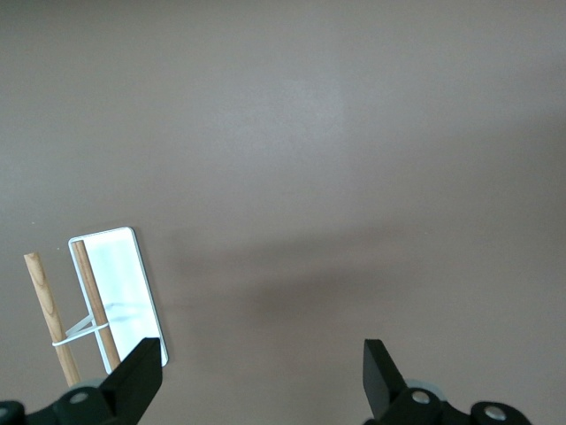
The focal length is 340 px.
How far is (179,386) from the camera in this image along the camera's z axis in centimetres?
58.0

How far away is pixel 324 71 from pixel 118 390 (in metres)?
0.481

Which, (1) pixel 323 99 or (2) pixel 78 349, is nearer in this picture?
(1) pixel 323 99

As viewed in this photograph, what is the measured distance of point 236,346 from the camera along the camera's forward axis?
1.854 ft

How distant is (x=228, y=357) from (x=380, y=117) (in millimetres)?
452

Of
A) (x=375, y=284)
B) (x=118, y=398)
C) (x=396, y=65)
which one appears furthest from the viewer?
(x=375, y=284)

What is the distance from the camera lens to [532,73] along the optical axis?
489mm

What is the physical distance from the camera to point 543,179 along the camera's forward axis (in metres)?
0.510

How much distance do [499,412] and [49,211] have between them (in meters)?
0.627

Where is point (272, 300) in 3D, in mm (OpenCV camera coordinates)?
(-21, 135, 551)

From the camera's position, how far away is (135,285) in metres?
0.552

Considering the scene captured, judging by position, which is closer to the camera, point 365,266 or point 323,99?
point 323,99

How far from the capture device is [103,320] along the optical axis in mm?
467

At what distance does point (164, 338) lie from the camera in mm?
567

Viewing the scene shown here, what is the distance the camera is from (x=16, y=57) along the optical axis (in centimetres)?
50.7

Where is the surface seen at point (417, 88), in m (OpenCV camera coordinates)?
(0.193, -0.186, 0.497)

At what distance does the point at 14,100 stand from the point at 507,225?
0.776 metres

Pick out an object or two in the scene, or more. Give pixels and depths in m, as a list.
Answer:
- rack (110, 287): 0.554 m
